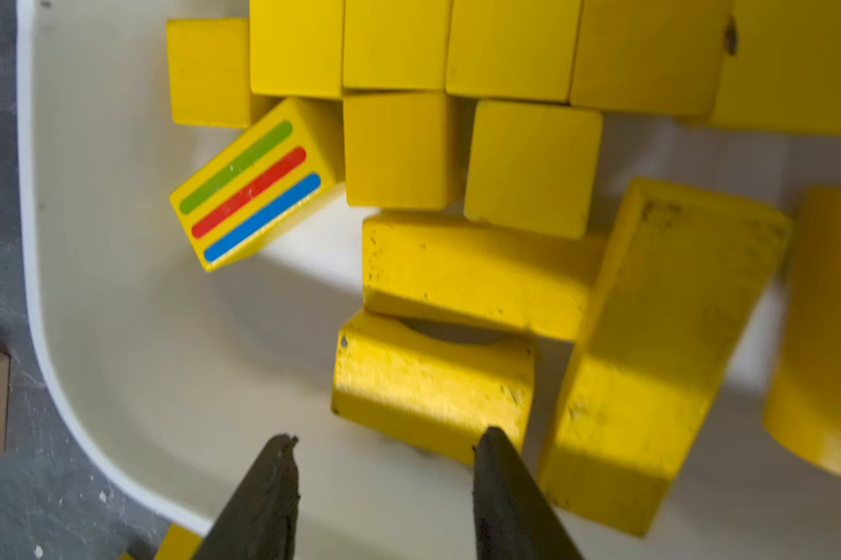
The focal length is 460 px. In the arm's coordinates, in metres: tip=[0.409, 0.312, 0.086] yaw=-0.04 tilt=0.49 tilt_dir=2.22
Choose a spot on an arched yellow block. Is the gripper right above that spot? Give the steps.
Arched yellow block: at (432, 382)
Where the gripper would land: (427, 383)
Offset right in the picture ~ 0.001 m
Offset up in the picture ~ 0.001 m
Picture right, in the arm's axes = (cos(yaw), sin(yaw)) = (cos(-0.04), sin(-0.04)) = (0.999, -0.040)
Picture up, in the arm's axes = (-sin(yaw), cos(yaw)) = (0.040, 0.999)
Move = offset right * picture right + offset up * picture up = 0.001 * (0.999, -0.040) + 0.001 * (0.040, 0.999) = (0.001, 0.001) m
New position = tip + move = (0.409, 0.312) + (0.001, 0.001) = (0.410, 0.313) m
Distance to move = sqrt(0.001**2 + 0.001**2) = 0.001 m
Lined up (within 0.02 m)? 0.001 < 0.02, so yes
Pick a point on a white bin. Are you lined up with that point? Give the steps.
White bin: at (36, 173)
Where the gripper would land: (427, 383)
Offset right in the picture ~ -0.111 m
Offset up in the picture ~ 0.058 m
Picture right, in the arm's axes = (cos(yaw), sin(yaw)) = (cos(-0.04), sin(-0.04)) = (0.999, -0.040)
Picture up, in the arm's axes = (-sin(yaw), cos(yaw)) = (0.040, 0.999)
Move = offset right * picture right + offset up * picture up = -0.111 * (0.999, -0.040) + 0.058 * (0.040, 0.999) = (-0.109, 0.062) m
New position = tip + move = (0.409, 0.312) + (-0.109, 0.062) = (0.300, 0.374) m
Distance to move = sqrt((-0.109)**2 + 0.062**2) = 0.125 m
Lined up (within 0.02 m)? 0.125 >= 0.02, so no
